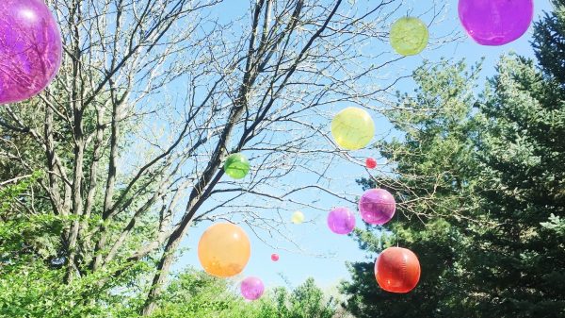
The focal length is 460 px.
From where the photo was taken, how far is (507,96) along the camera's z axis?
13688 millimetres

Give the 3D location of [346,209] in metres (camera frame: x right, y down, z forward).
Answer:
(0.73, 0.58, 5.29)

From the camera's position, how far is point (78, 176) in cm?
588

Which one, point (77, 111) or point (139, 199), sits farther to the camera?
point (139, 199)

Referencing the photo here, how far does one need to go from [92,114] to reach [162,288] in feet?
17.3

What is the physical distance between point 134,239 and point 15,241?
144 cm

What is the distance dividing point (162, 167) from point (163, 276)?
1809mm

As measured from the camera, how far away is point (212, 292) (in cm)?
869

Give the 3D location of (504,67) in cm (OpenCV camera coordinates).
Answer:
(807, -332, 1681)

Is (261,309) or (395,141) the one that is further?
(261,309)

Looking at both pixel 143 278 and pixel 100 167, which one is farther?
pixel 100 167

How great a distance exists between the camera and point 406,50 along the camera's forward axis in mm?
3959

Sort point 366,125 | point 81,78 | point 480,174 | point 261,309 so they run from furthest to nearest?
point 261,309
point 480,174
point 81,78
point 366,125

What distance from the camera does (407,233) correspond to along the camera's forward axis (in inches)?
587

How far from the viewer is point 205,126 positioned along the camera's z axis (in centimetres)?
588

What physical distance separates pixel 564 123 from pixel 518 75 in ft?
6.95

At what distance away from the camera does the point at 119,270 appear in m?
5.18

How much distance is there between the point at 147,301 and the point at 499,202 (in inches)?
335

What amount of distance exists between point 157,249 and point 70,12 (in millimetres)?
3242

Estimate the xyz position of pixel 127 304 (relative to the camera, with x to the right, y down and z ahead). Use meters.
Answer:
(-1.81, 1.70, 5.41)

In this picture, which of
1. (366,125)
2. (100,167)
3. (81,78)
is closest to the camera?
(366,125)

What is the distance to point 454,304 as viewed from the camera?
12344 mm

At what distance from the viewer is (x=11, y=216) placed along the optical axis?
24.2 feet
